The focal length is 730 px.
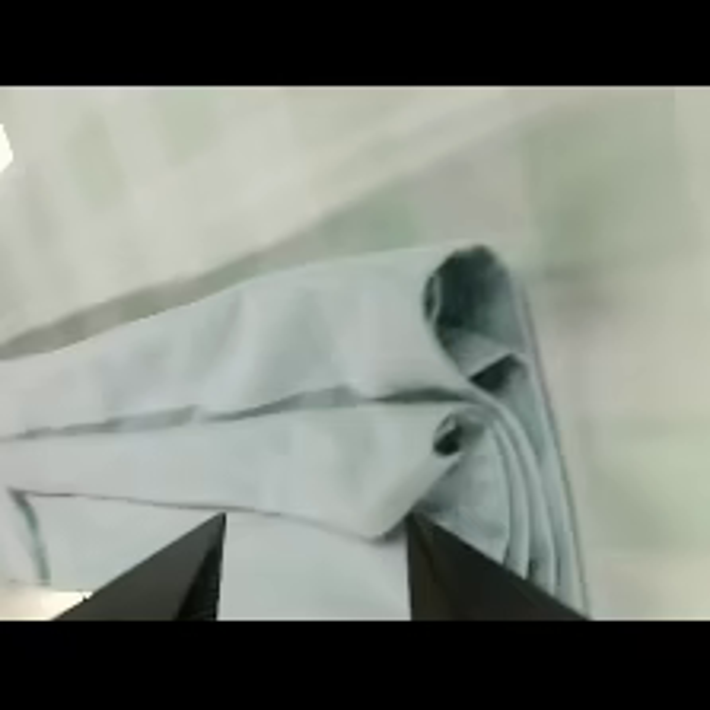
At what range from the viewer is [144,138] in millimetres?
318

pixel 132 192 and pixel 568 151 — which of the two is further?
pixel 132 192

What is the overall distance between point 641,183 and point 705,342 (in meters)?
0.04

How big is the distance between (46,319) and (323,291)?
246 mm

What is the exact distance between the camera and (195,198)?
0.31 meters

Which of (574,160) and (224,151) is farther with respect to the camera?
(224,151)

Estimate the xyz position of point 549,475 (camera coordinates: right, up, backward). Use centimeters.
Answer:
(6.1, -3.8, -23.1)

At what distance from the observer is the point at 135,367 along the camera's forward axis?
0.35 meters

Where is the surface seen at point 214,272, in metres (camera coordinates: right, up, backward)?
(-0.061, 0.036, -0.317)

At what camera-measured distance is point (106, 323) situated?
39.0cm

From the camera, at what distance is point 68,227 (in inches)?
15.12

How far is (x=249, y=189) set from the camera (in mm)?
285

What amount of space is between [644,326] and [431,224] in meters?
0.07

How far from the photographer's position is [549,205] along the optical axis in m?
0.21

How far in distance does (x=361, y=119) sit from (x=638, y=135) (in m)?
0.09

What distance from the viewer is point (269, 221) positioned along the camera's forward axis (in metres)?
0.28

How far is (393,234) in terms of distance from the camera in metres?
0.25

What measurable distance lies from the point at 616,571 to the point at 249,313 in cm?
16.1

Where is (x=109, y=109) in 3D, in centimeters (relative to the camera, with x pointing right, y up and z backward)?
(-11.0, 11.0, -32.9)

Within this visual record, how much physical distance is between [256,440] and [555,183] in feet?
0.55

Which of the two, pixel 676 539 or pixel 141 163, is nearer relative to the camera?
pixel 676 539
